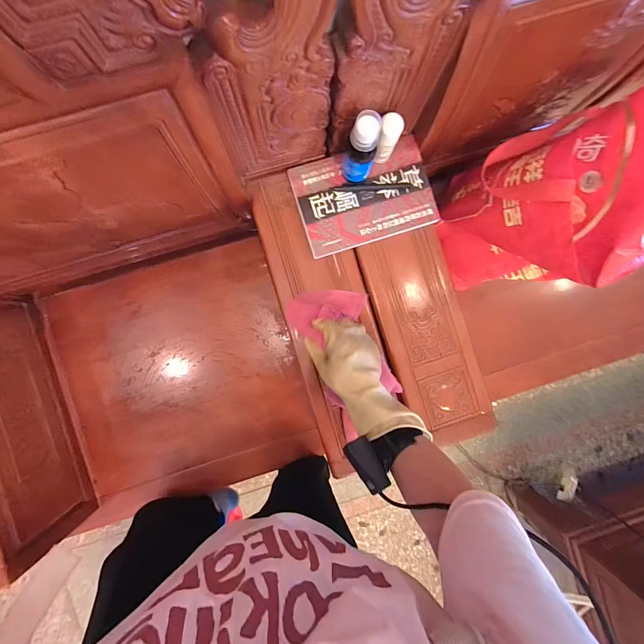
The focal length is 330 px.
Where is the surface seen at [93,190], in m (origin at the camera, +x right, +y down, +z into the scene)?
(-0.311, -0.179, 0.454)

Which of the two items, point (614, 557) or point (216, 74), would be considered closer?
point (216, 74)

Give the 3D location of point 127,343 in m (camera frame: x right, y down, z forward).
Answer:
(-0.472, 0.051, 0.808)

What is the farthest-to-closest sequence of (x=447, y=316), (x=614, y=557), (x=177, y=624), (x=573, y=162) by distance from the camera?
1. (x=614, y=557)
2. (x=447, y=316)
3. (x=573, y=162)
4. (x=177, y=624)

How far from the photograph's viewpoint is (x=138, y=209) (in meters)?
0.524

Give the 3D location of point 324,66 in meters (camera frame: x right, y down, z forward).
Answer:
(0.003, -0.292, 0.380)

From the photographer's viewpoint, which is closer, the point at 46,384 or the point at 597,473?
the point at 46,384

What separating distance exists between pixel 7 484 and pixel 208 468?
378 mm

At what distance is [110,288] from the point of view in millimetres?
793

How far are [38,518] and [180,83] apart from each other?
0.810 m

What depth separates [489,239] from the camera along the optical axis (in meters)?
0.637

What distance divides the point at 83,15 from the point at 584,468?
1.942 m

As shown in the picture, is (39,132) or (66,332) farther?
(66,332)

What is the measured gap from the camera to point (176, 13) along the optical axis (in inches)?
10.63

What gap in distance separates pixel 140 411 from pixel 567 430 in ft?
5.248

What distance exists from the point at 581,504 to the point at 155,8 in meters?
1.622

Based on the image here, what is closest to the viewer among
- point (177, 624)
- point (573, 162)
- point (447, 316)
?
point (177, 624)

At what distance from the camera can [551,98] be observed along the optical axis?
1.854ft

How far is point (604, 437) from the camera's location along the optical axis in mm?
1421

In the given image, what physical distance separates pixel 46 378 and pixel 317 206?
729 millimetres

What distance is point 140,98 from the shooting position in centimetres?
34.8

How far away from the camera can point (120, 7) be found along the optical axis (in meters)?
0.263

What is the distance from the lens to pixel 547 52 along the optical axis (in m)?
0.457
